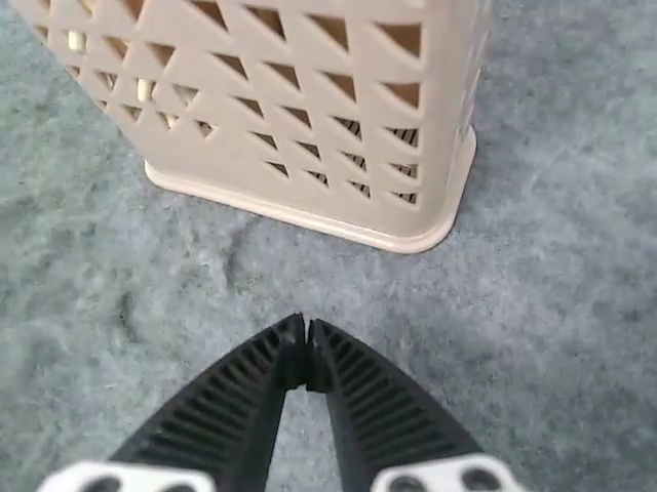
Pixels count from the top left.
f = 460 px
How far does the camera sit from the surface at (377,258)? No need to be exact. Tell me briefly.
Somewhere near 186 millimetres.
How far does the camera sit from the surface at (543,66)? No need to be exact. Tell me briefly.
Somewhere near 217 millimetres.
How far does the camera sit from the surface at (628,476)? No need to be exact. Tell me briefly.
Somewhere near 141 millimetres.
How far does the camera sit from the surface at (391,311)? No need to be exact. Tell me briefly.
Somewhere near 176 millimetres.
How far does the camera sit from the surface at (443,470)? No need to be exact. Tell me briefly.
Somewhere near 73 millimetres.
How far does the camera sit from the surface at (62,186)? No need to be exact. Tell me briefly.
Somewhere near 231 millimetres.
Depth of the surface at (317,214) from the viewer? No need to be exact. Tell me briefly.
196 millimetres or so.
